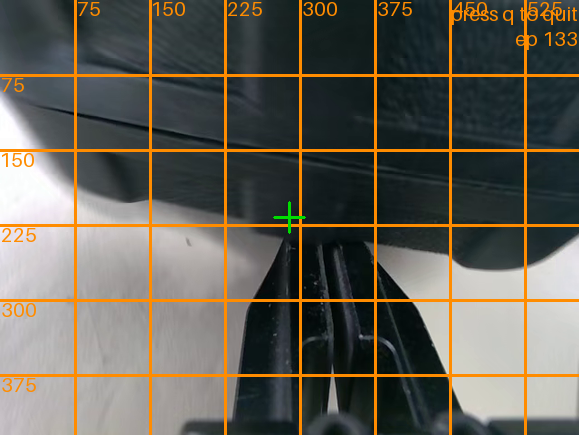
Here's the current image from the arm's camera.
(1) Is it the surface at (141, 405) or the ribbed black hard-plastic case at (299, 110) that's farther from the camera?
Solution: It's the surface at (141, 405).
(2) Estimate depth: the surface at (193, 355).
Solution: It's 3.4 inches away.
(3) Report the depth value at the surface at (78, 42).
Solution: About 2.0 inches from the camera.
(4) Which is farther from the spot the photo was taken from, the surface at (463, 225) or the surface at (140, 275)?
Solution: The surface at (140, 275) is more distant.
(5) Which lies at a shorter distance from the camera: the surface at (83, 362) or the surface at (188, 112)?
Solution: I'd say the surface at (188, 112).
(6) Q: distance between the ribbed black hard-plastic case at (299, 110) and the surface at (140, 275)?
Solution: My estimate is 2.5 inches.
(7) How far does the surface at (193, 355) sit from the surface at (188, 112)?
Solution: ~2.3 inches
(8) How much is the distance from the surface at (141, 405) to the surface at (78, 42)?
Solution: It comes to 2.9 inches.
